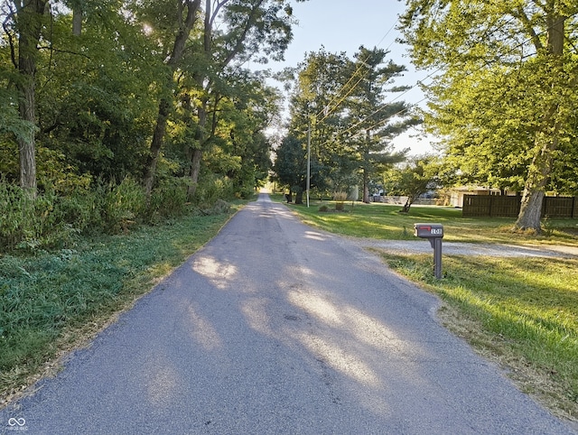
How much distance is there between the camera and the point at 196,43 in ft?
46.5

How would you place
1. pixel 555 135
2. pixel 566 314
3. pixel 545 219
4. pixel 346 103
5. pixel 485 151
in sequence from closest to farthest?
pixel 566 314, pixel 555 135, pixel 485 151, pixel 545 219, pixel 346 103

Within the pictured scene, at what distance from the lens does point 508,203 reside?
880 inches

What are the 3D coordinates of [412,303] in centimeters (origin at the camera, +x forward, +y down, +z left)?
(440, 119, -169)

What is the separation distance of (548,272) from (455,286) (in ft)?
9.58

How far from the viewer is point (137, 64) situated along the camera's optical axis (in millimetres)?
8242

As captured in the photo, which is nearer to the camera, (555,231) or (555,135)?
(555,135)

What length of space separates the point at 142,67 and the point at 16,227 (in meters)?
5.12

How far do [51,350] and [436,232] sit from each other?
17.8 feet

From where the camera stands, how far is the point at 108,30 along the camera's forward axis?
6.73 metres

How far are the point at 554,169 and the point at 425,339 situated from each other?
1383 centimetres

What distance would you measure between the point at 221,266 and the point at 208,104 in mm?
15447

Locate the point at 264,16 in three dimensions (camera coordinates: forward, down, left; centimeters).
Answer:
(1537, -965, 119)

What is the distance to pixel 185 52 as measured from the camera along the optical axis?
1327 cm

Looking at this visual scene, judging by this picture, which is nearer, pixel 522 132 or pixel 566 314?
pixel 566 314

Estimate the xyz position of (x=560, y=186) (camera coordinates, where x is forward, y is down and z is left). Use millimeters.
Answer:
(15344, -1494, -13011)

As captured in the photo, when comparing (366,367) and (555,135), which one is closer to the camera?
(366,367)

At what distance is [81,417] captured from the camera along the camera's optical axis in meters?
2.01

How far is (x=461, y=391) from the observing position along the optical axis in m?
2.42

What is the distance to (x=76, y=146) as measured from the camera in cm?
884

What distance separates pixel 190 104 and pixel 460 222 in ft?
52.9

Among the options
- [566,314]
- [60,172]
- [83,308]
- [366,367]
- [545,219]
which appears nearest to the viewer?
[366,367]

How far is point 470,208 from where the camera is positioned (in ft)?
74.1
